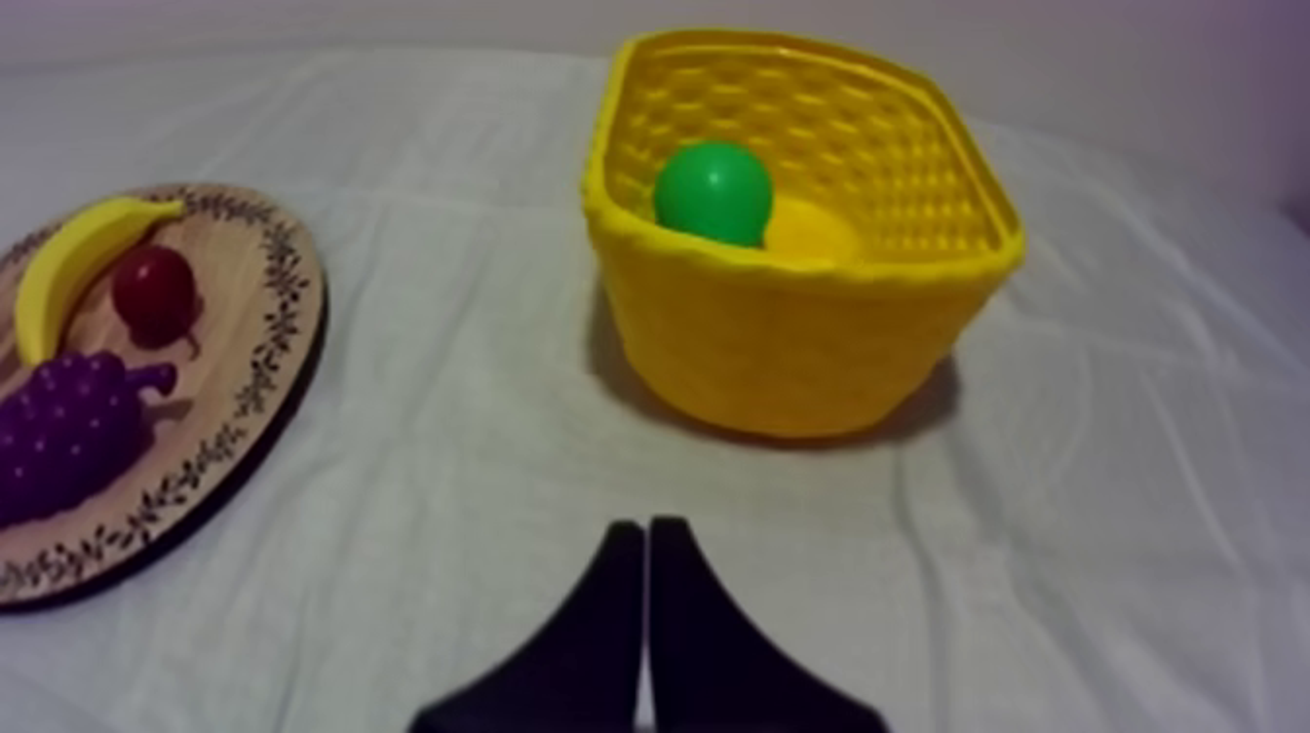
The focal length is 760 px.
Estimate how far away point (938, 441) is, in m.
0.346
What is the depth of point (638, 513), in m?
0.296
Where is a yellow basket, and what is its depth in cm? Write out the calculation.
Location: (780, 351)
Endpoints: (583, 193), (999, 285)
Apparent span = √((999 − 583)² + (285 − 193)²) = 426 px
True span ≈ 16.4 cm
Depth = focal length × true span ÷ apparent span = 760 × 16.4 ÷ 426 = 29.3 cm
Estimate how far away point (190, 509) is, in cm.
26.0
